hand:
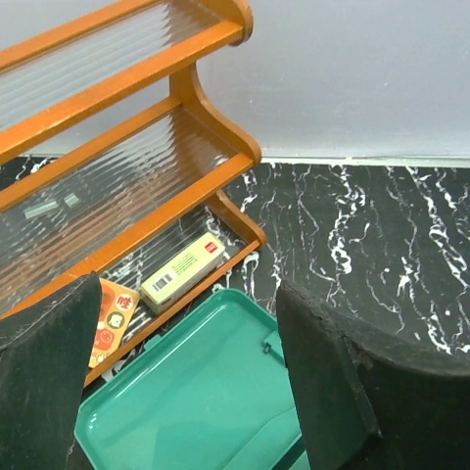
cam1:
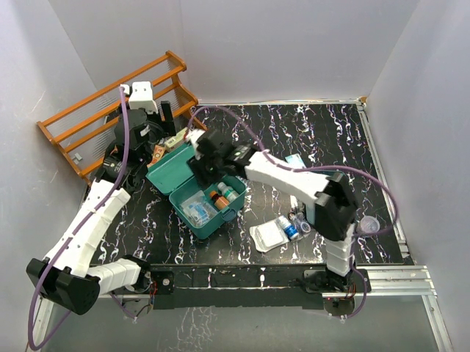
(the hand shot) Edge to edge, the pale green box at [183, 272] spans 1.7 in.
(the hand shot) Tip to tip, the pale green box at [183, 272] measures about 4.7 in.
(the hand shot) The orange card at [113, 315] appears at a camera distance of 18.9 in.
